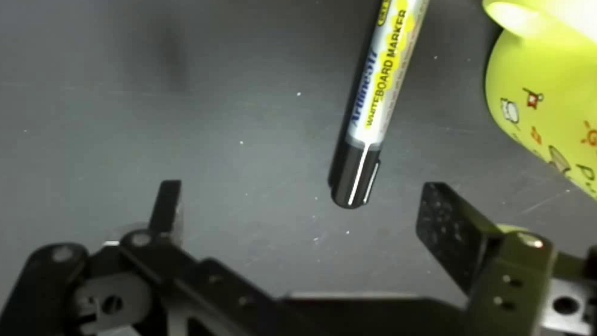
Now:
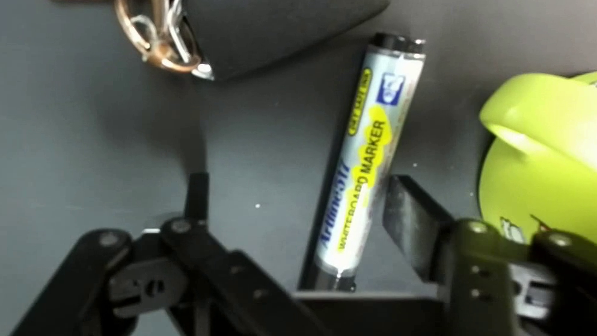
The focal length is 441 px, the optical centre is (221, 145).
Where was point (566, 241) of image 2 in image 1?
on the gripper
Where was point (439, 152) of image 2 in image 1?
[456, 45]
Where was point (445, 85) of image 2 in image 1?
out of view
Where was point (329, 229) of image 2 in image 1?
[359, 109]
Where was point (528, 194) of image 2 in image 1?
[527, 68]
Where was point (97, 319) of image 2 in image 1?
on the gripper
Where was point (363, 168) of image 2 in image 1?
[389, 52]
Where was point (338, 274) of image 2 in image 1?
[365, 147]
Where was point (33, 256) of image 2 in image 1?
[113, 138]
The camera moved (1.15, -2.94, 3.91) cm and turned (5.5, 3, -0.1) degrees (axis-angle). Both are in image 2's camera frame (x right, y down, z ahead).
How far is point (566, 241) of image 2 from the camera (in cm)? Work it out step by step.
In image 1: it moves with the camera, so can't triangulate
Depth ≈ 11.2 cm
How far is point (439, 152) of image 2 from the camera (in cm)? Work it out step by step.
In image 1: (456, 45)
Lens distortion: small
Without the rotation = (456, 45) rotated by (-5.5, -3, 0.1) degrees = (424, 91)
Disparity in y = 91 - 152 = -61 px
Pixels from centre = 91 - 145 = -54 px
Depth = (focal length · move down - pixels from centre · move ahead) / disparity = (441 · (-2.94) - (-54) · 3.91) / (-61) = (-1296.54 - (-211.14)) / (-61) = -1085.4 / (-61) = 17.8 cm
